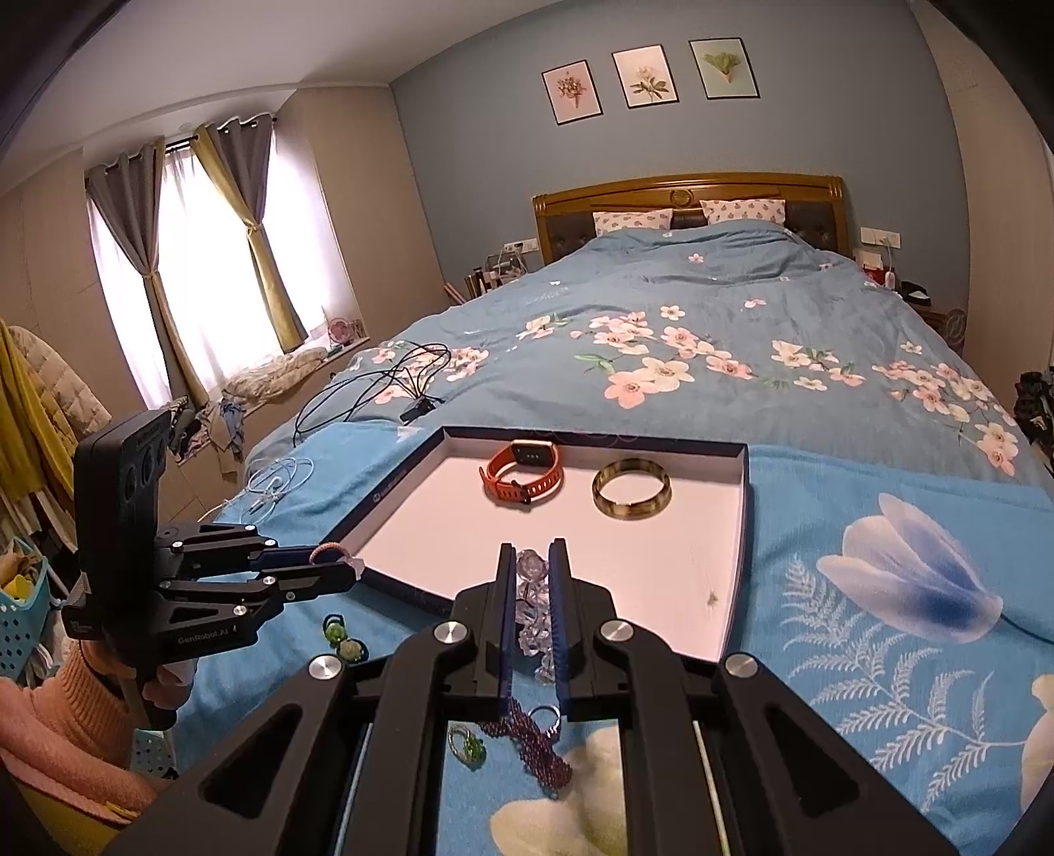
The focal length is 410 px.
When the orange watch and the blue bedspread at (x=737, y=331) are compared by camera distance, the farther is the blue bedspread.
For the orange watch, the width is seven centimetres.
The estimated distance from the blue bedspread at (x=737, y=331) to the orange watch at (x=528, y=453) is sixty-eight centimetres.
